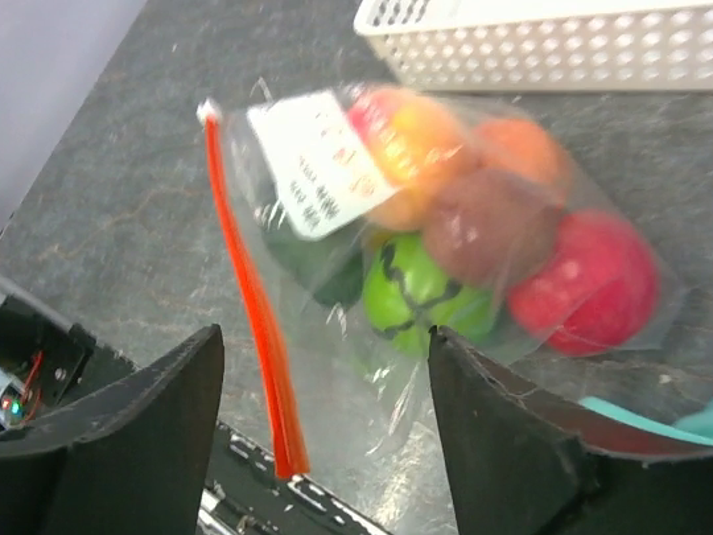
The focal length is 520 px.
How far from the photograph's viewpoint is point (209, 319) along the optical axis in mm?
462

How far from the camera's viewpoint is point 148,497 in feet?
0.281

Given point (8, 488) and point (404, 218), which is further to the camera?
point (404, 218)

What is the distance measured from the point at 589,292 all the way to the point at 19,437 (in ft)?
0.801

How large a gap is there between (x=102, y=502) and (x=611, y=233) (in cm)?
25.8

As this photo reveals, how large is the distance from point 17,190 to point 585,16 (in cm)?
81.3

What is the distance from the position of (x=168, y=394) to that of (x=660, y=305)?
0.303m

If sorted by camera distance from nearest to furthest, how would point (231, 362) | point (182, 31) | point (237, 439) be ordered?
point (237, 439) → point (231, 362) → point (182, 31)

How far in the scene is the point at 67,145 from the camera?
71.7 centimetres

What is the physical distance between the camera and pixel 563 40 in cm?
34.4

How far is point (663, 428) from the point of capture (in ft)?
0.785

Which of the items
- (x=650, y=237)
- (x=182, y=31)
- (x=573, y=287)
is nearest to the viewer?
(x=573, y=287)

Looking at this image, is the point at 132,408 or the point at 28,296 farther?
the point at 28,296

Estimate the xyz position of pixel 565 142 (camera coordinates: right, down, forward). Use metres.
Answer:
(0.151, -0.090, 0.379)

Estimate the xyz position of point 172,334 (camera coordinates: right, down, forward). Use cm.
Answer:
(-17.3, 6.3, 47.4)

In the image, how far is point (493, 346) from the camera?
12.14 inches

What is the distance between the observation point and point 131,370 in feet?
1.572

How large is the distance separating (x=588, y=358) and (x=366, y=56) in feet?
1.154

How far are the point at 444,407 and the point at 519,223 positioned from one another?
149mm

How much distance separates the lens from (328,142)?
0.890 ft

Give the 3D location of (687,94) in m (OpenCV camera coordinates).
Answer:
(0.221, -0.116, 0.354)

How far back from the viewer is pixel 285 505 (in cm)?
35.9

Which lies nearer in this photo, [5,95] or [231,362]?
[231,362]
